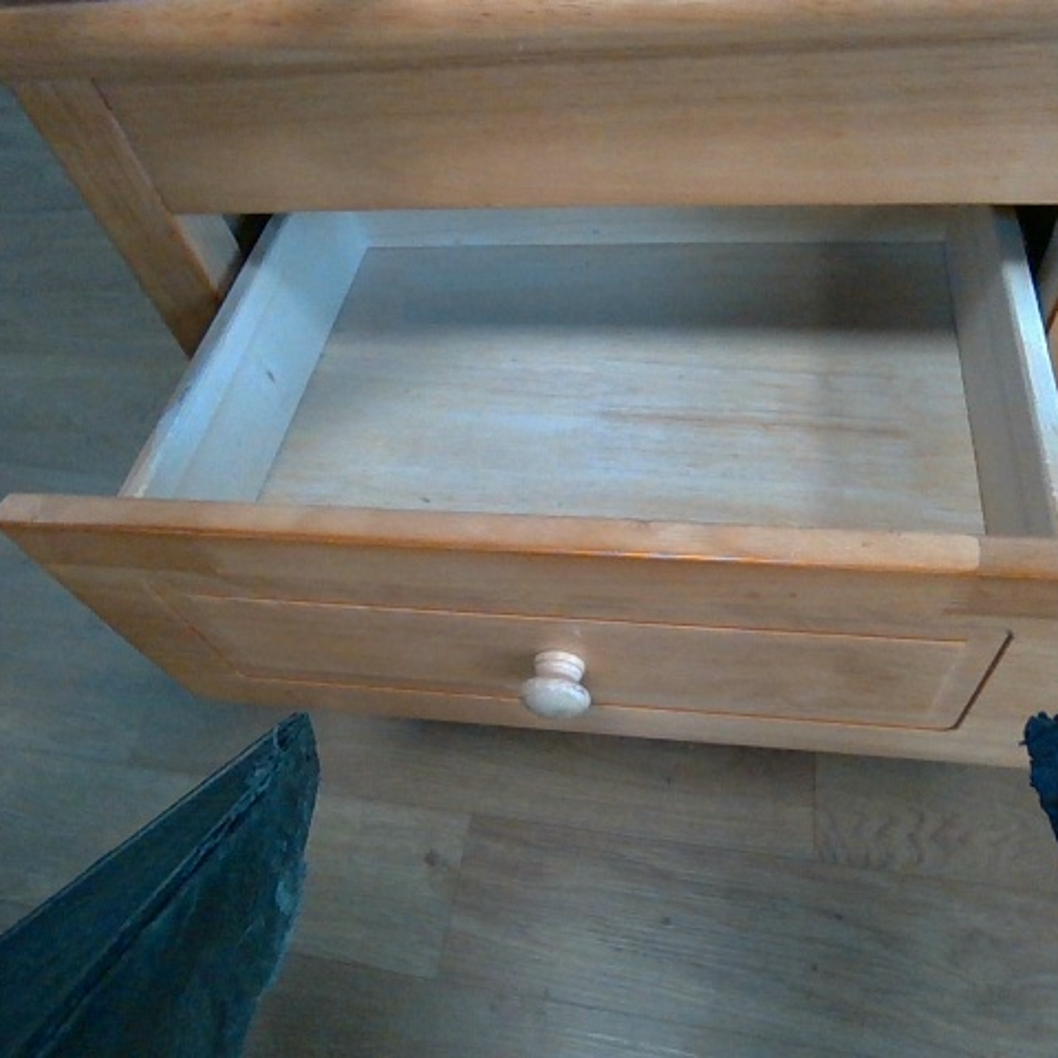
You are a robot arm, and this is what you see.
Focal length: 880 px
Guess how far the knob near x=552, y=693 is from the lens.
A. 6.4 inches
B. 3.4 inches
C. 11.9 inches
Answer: C. 11.9 inches
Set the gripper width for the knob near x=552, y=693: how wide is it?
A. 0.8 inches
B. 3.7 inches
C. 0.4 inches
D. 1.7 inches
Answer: A. 0.8 inches
